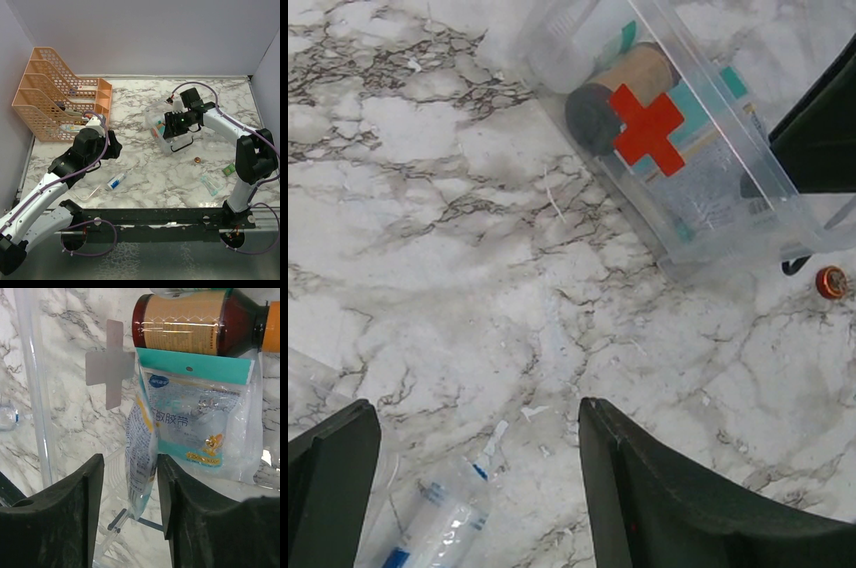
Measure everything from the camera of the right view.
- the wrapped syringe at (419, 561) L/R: Left.
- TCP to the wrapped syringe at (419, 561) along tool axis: 1 cm.
